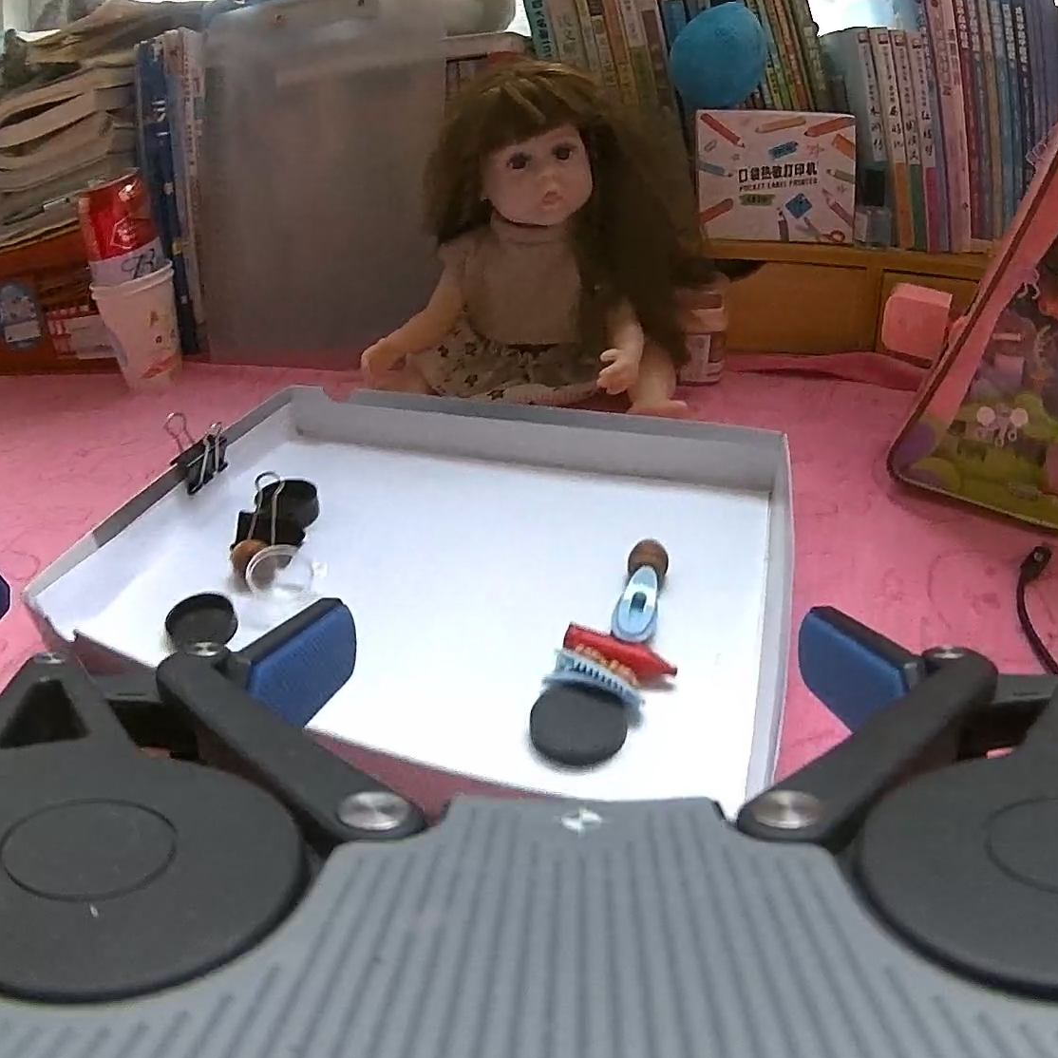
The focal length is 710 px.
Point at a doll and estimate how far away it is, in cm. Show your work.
Location: (568, 245)
Endpoints: (429, 219), (708, 266)
Apparent size = sqrt((708 - 429)^2 + (266 - 219)^2) = 283 px
Actual size ≈ 18.7 cm
Depth = focal length * actual size / apparent size = 710 * 18.7 / 283 = 46.9 cm
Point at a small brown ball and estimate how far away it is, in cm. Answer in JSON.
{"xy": [647, 554], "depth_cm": 29.7}
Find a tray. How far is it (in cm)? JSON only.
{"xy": [473, 528], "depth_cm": 34.1}
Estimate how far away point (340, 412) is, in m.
0.42
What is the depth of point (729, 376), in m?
0.51
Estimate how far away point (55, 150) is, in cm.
47.2
